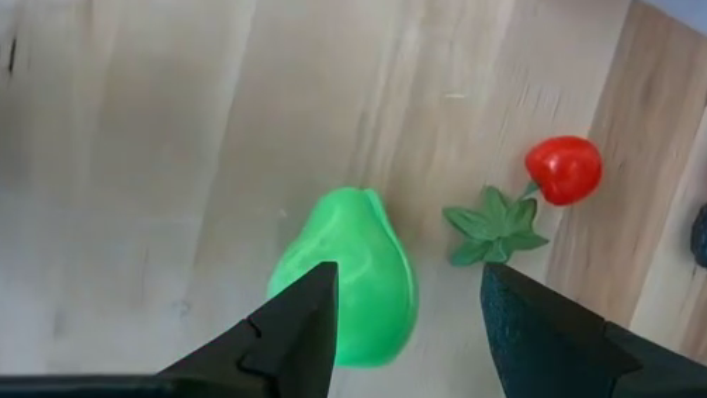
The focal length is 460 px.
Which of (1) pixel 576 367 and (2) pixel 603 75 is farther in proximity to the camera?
(2) pixel 603 75

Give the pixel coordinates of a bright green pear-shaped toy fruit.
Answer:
(347, 291)

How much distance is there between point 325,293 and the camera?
88mm

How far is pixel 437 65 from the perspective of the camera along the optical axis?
17.2cm

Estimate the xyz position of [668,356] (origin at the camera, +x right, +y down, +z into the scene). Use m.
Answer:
(0.044, 0.022, 0.061)

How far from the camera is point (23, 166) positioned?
0.17 m

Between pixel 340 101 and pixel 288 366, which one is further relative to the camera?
pixel 340 101

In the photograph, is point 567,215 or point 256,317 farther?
point 567,215

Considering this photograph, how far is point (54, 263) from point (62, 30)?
0.280 feet

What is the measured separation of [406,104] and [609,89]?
0.08 m

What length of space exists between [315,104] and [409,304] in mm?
82

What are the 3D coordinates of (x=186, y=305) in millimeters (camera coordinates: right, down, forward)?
(-65, 42, 179)

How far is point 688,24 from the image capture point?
0.565 ft

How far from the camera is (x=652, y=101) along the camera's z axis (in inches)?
6.88

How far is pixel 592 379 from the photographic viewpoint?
61mm

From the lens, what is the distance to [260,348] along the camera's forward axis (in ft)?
0.21

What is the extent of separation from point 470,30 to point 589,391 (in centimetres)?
14.2

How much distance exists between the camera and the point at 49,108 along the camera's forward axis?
16.9 centimetres
